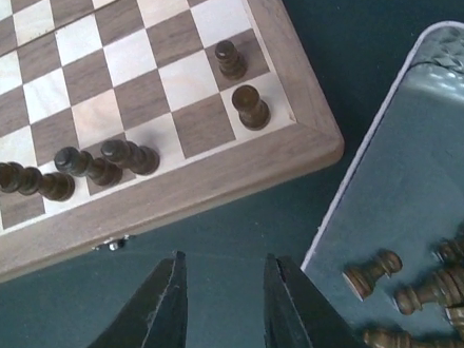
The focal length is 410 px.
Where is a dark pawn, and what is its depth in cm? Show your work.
Location: (124, 154)
Opposite edges: (126, 168), (133, 144)
Apparent size = sqrt((133 - 126)^2 + (168 - 144)^2) = 25 px
True size: about 1.3 cm
Depth = focal length * true size / apparent size = 410 * 1.3 / 25 = 21.3 cm
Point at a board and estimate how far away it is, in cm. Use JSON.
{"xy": [84, 49], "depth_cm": 26.7}
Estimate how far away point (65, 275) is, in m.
0.257
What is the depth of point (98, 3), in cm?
27.3
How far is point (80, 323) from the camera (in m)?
0.247
